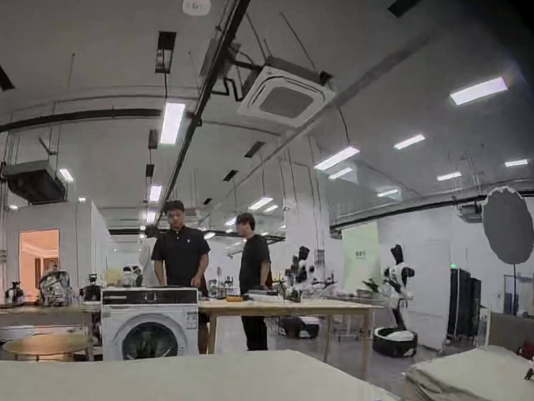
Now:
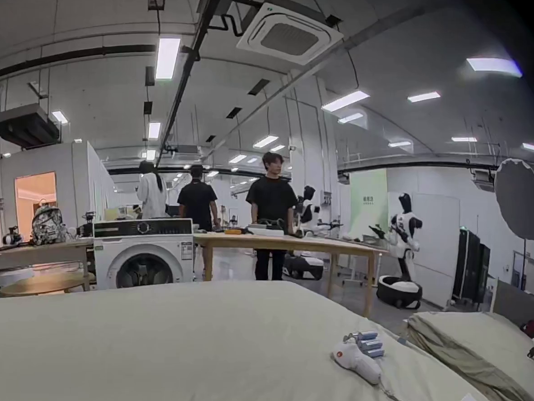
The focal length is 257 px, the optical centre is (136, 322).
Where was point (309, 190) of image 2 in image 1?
[303, 251]
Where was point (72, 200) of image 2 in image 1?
[74, 258]
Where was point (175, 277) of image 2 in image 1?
[179, 346]
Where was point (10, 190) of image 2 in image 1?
[14, 243]
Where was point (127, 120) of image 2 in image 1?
[130, 182]
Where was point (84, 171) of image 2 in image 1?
[87, 230]
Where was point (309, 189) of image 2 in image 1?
[303, 249]
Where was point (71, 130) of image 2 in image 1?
[76, 189]
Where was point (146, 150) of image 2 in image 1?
[146, 212]
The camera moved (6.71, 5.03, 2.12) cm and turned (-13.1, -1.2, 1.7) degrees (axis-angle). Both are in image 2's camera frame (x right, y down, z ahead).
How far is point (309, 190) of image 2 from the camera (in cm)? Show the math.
Match in image 1: (303, 251)
Lens distortion: too large to triangulate
Depth by eye: about 322.4 cm
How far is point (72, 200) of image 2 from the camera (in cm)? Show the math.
Match in image 1: (74, 258)
Lens distortion: too large to triangulate
Depth by eye: about 582.7 cm
